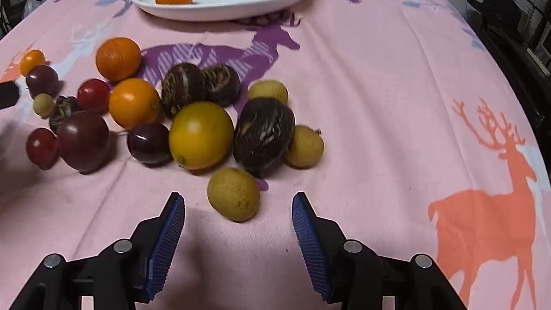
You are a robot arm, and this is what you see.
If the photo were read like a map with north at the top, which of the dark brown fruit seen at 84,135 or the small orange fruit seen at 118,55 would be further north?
the small orange fruit
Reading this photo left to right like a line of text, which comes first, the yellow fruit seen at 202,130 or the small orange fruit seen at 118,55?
the small orange fruit
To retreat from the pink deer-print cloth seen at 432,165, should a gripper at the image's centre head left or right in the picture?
left
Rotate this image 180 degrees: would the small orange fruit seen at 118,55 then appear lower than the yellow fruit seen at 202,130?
yes
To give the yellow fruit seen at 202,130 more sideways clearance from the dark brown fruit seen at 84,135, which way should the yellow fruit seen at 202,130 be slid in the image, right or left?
right
